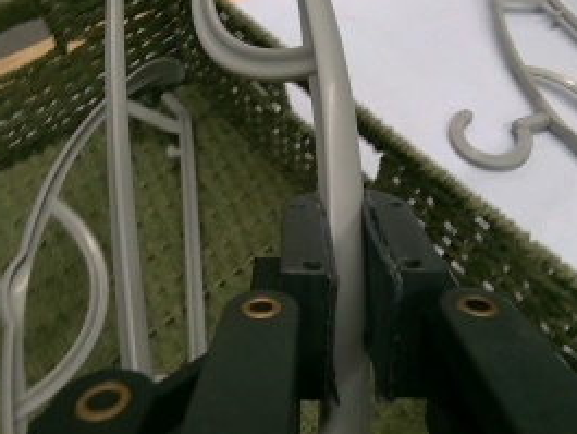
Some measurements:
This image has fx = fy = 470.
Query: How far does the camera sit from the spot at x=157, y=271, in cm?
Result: It's 30.6 centimetres away.
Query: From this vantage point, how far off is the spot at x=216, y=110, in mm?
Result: 377 millimetres from the camera.
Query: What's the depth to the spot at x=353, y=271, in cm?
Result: The camera is 9.1 centimetres from the spot at x=353, y=271.
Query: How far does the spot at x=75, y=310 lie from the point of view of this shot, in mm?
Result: It's 290 millimetres away.
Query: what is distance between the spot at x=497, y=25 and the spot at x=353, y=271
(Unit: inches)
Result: Just about 17.8 inches.
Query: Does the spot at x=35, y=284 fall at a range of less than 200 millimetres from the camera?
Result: No
